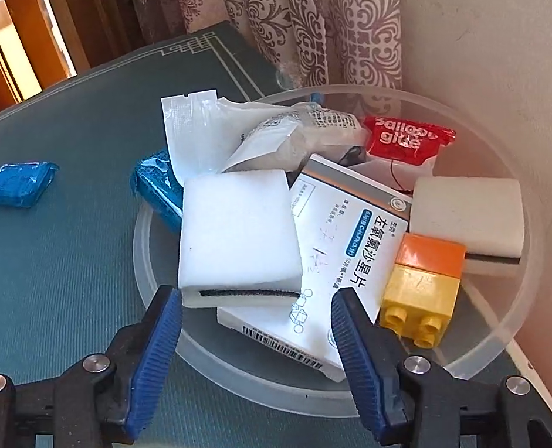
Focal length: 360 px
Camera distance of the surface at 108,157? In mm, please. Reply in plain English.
In camera coordinates, the surface at 108,157 has a depth of 305 mm.
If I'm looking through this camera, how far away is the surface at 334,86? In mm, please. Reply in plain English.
From where the picture was taken, the surface at 334,86 is about 257 mm away.
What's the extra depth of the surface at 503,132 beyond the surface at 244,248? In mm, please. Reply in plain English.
Along the optical axis, the surface at 503,132 lies beyond the surface at 244,248 by 63 mm.
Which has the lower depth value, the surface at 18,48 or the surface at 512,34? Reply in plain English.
The nearer to the camera, of the surface at 18,48 and the surface at 512,34, is the surface at 512,34.
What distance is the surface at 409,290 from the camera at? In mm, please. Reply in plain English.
Measured from the camera, the surface at 409,290 is 145 mm away.
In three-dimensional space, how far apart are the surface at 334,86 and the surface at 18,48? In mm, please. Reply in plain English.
Measured in 3D, the distance from the surface at 334,86 to the surface at 18,48 is 1626 mm.
